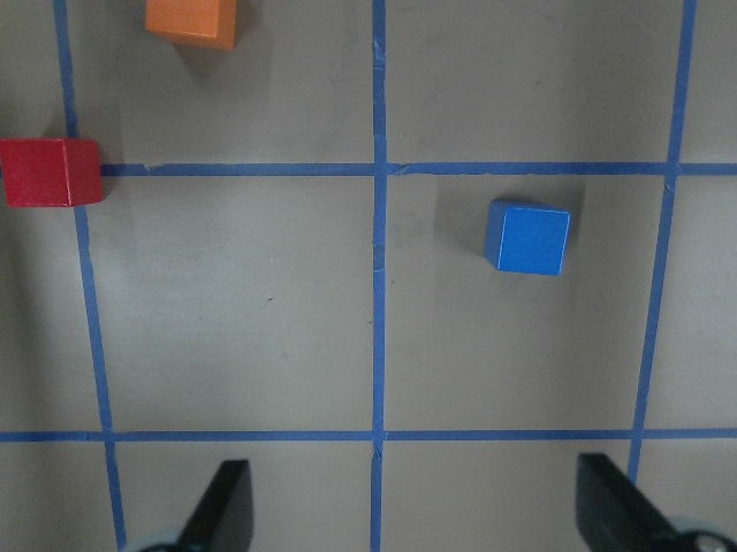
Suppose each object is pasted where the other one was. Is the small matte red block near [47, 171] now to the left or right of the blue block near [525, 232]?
right
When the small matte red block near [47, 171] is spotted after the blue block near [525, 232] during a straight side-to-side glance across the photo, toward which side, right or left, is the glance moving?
left
